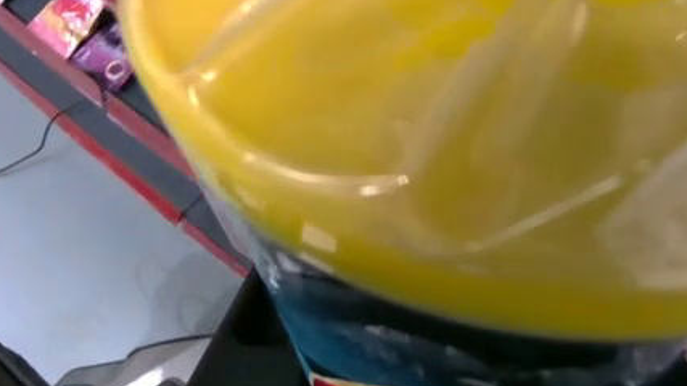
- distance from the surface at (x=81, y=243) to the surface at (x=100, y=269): 9 cm
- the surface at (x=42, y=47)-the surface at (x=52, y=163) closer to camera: The surface at (x=42, y=47)
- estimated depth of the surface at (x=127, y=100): 81 cm
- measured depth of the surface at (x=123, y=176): 127 cm
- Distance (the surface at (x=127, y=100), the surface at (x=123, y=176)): 52 cm
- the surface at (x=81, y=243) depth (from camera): 129 cm
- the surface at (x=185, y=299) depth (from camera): 121 cm
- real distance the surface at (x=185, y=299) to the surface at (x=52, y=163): 52 cm
